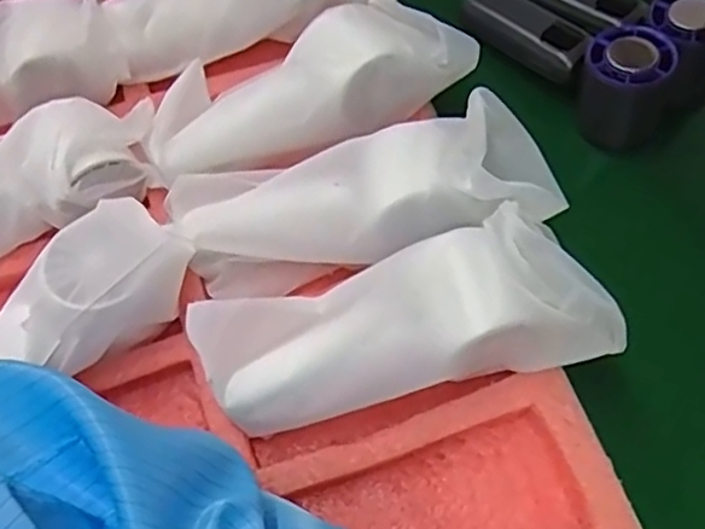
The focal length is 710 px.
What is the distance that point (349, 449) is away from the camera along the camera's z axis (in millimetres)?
343

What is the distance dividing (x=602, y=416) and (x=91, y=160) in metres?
0.315

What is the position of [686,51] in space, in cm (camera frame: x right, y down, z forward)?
(19.9, -12.7, 41.5)

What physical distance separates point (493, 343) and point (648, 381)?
132mm

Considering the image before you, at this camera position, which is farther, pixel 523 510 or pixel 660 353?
pixel 660 353

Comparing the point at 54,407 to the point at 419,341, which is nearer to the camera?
the point at 54,407

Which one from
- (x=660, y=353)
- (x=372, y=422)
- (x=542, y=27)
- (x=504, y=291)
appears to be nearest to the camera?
(x=504, y=291)

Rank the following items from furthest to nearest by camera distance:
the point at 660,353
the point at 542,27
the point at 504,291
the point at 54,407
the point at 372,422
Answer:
the point at 542,27
the point at 660,353
the point at 372,422
the point at 504,291
the point at 54,407

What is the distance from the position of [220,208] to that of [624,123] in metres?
0.256

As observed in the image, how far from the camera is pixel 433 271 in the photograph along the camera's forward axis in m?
0.330

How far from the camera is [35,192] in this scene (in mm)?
379

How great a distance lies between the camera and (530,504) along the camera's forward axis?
345 mm

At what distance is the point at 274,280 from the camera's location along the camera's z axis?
388 mm

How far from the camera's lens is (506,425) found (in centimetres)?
36.1

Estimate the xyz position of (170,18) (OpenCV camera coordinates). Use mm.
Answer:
(-110, -148, 430)

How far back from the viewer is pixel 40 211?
38.3cm

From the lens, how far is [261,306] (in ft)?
1.124

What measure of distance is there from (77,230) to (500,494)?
0.808ft

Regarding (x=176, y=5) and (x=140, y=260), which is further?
(x=176, y=5)

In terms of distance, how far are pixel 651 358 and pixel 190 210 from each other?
0.274 metres

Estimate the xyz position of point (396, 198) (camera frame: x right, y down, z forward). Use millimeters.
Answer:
(22, -33, 349)

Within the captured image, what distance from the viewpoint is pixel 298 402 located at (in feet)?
1.098

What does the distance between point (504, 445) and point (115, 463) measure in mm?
197
